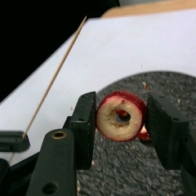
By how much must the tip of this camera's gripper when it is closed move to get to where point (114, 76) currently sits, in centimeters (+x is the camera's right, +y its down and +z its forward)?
(1.7, -4.7, 21.6)

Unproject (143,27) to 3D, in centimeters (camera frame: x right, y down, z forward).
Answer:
(10.3, -16.0, 39.5)

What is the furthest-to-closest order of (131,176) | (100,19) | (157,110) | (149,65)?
(100,19) → (149,65) → (131,176) → (157,110)

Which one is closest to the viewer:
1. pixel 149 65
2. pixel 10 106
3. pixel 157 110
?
pixel 157 110

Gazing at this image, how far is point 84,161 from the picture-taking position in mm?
77

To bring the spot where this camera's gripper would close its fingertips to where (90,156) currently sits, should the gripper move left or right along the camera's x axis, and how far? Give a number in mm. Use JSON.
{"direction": "left", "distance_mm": 18}

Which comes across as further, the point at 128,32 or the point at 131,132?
the point at 128,32

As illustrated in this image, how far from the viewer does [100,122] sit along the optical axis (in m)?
0.10

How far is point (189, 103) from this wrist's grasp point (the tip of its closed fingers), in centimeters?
12.3

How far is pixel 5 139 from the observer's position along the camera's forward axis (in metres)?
0.23

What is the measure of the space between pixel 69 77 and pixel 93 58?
0.07 m

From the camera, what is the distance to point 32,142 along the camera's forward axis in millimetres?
321

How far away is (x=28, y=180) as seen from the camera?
0.07 m

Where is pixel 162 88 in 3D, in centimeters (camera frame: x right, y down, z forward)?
(8.5, -1.2, 22.9)

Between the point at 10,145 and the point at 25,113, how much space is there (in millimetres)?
182

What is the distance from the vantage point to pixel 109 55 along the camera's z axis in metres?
0.39

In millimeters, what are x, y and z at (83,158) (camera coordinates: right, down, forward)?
(-6, 26, 77)

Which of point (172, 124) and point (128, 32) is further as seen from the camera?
point (128, 32)

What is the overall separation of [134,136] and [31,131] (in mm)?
289

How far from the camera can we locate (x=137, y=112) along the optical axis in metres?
0.10

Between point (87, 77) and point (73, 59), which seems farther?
point (73, 59)

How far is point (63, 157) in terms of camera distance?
0.06 meters

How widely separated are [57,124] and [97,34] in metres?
0.30

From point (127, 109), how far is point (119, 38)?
0.36 metres

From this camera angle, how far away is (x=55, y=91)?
1.309 feet

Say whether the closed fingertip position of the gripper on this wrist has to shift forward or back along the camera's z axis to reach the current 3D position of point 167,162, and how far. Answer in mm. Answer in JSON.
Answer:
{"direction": "back", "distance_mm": 35}

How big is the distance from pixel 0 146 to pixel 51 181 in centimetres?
21.5
